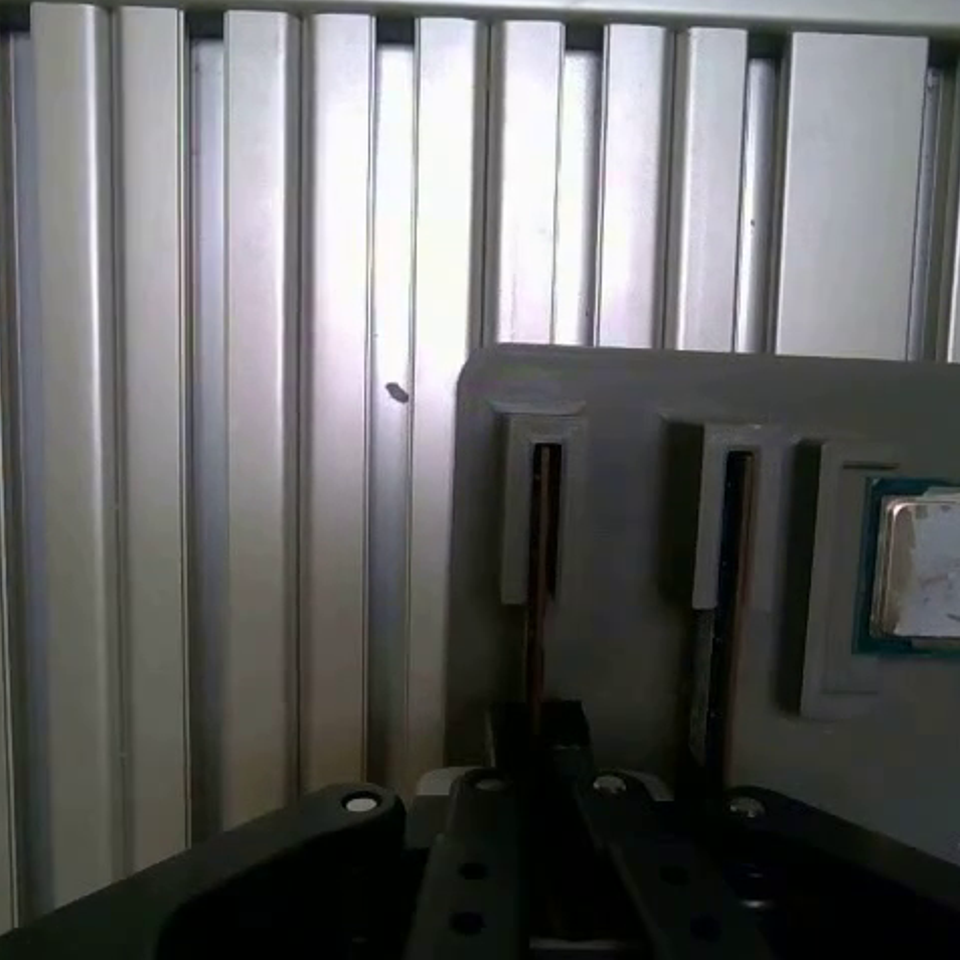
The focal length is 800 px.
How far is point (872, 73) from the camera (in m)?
0.168
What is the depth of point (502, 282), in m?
0.170
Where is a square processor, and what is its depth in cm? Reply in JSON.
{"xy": [944, 546], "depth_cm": 16.0}
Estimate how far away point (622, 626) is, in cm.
16.9
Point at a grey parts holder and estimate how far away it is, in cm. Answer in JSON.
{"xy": [950, 753], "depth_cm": 17.7}
